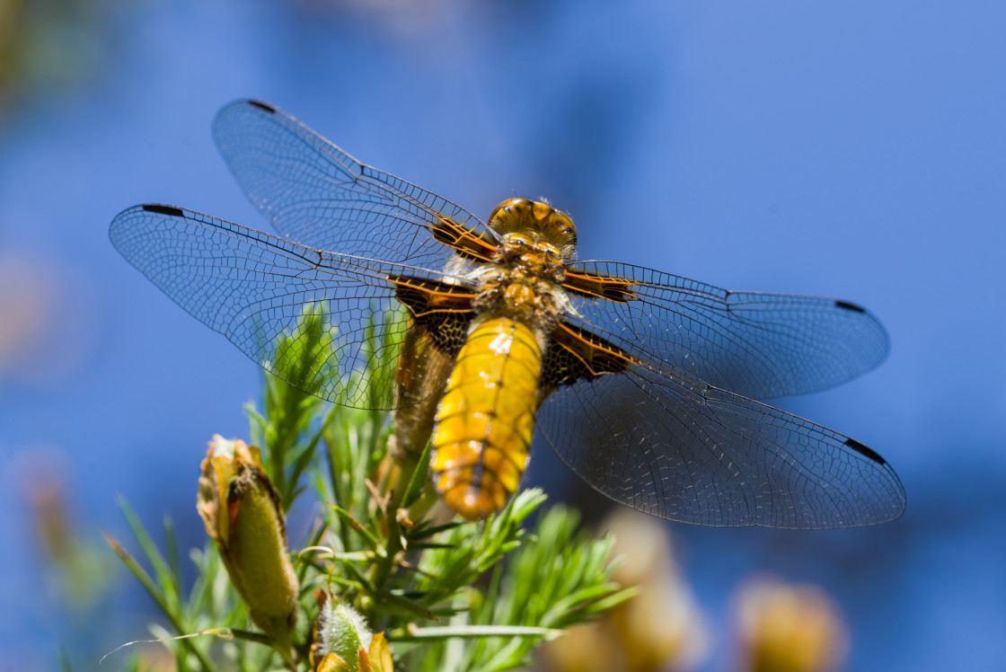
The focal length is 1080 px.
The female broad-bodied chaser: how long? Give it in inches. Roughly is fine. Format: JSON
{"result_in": 3}
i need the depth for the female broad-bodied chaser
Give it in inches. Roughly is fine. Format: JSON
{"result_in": 3}
